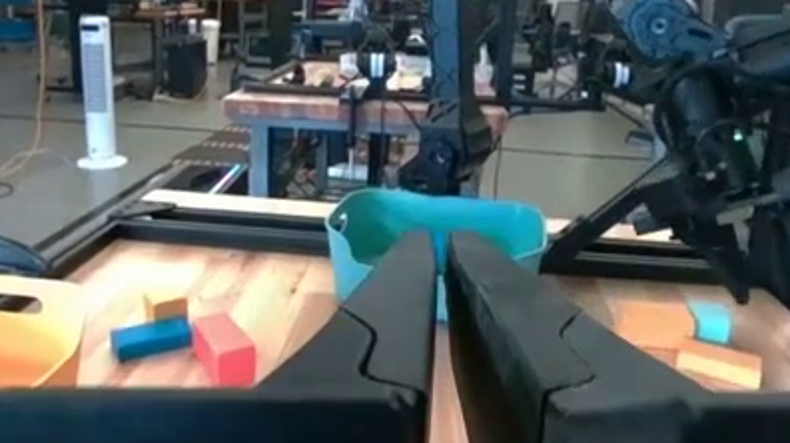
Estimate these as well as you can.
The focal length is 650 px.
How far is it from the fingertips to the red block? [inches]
Around 16.3 inches.
